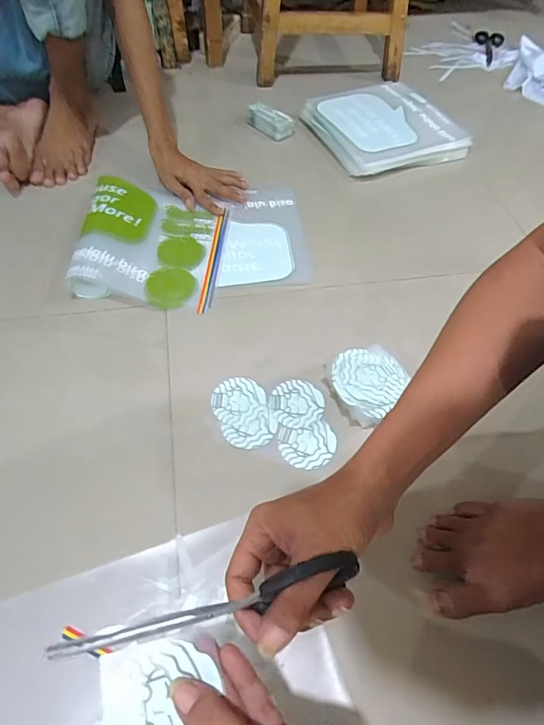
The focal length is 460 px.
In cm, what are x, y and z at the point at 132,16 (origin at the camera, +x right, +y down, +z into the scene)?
(-21.8, -53.8, 71.1)

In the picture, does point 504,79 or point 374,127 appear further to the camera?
point 504,79

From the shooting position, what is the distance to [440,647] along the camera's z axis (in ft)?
1.40

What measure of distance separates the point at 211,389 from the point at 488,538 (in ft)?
1.14

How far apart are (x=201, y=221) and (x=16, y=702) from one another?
2.109ft

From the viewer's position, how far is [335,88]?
3.298 feet

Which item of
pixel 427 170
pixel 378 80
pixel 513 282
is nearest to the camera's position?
pixel 513 282

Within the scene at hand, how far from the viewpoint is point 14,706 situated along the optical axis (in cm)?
39.3

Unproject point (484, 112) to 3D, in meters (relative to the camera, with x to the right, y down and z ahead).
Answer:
(0.480, -0.566, 1.032)

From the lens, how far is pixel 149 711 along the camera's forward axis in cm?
27.7

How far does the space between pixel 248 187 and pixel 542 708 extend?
77.3cm

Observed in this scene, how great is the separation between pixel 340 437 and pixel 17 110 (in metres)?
0.79

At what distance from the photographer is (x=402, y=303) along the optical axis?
2.204 ft

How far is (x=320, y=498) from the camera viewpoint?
33.3 centimetres

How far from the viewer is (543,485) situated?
20.28 inches

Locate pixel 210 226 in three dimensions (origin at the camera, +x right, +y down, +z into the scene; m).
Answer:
(-0.100, -0.222, 0.744)

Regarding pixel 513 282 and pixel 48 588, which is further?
pixel 48 588

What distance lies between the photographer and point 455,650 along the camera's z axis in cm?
42.7

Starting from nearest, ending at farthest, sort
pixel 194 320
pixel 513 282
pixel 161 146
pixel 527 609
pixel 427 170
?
pixel 513 282 < pixel 527 609 < pixel 194 320 < pixel 161 146 < pixel 427 170

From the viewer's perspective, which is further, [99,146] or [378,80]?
[378,80]

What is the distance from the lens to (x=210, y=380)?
1.920 ft

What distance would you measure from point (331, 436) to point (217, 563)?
191 millimetres

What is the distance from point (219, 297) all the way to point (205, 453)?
241 millimetres
